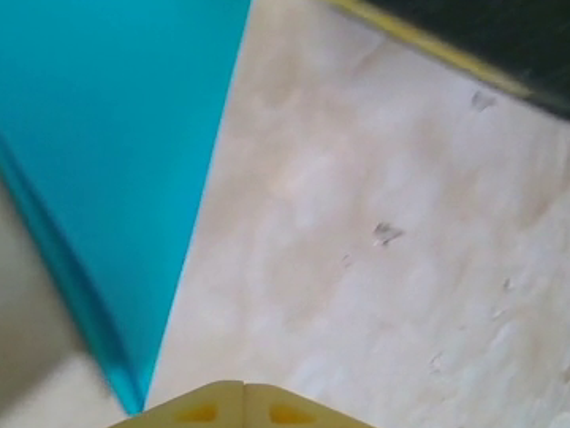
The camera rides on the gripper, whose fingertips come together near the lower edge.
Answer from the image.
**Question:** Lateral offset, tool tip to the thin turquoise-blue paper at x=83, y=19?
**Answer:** left 2.5 centimeters

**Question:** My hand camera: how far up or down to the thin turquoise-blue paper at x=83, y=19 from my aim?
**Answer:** up 5.3 centimeters

